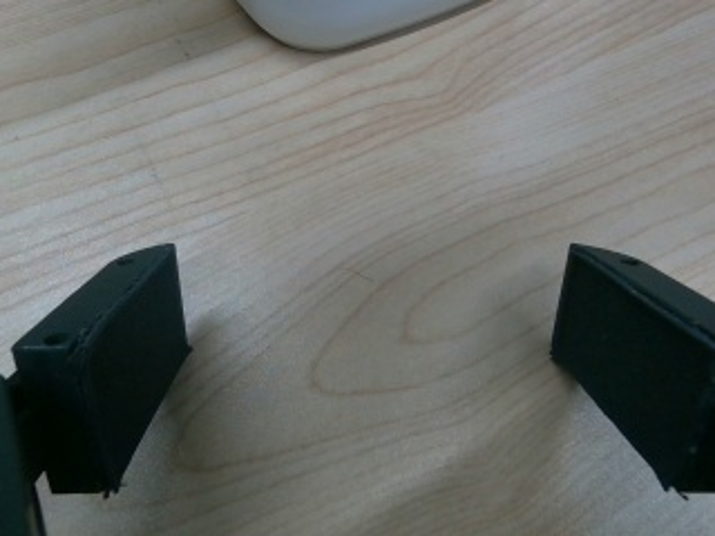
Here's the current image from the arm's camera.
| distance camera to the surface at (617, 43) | 0.147 m. |
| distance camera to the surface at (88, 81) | 0.132 m. |
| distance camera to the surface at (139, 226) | 0.112 m. |
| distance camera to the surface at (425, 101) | 0.133 m. |
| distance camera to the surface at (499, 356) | 0.103 m. |
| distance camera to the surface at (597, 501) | 0.091 m. |
